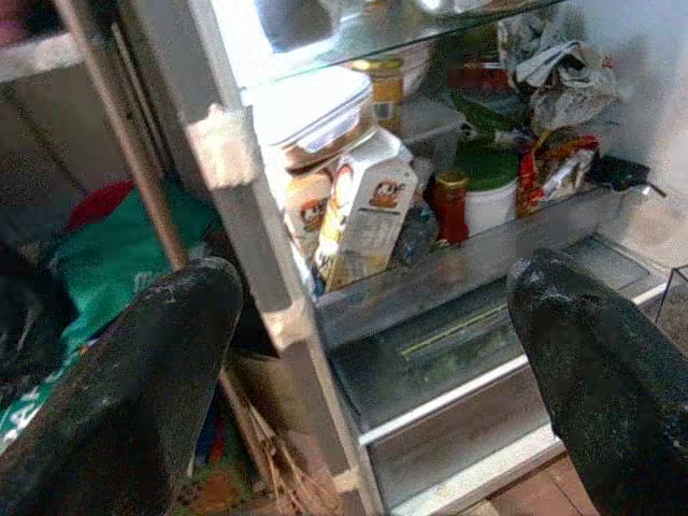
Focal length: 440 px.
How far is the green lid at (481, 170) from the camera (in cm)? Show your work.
Physical span ≈ 7.4 cm
Edge pixels: (460, 167), (516, 175)
Span in the image = √((516 - 460)² + (175 - 167)²) = 57 px
Depth = focal length × physical span / span in the image = 440 × 7.4 / 57 = 57.1 cm
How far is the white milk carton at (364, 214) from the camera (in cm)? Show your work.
Physical span ≈ 18.1 cm
Edge pixels: (343, 285), (390, 133)
Span in the image = √((390 - 343)² + (285 - 133)²) = 159 px
Depth = focal length × physical span / span in the image = 440 × 18.1 / 159 = 50.1 cm
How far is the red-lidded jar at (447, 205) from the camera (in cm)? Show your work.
Physical span ≈ 9.3 cm
Edge pixels: (447, 170), (449, 243)
Span in the image = √((449 - 447)² + (243 - 170)²) = 73 px
Depth = focal length × physical span / span in the image = 440 × 9.3 / 73 = 56.1 cm
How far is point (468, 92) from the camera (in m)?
0.599
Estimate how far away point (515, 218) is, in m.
0.582
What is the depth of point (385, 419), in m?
0.515
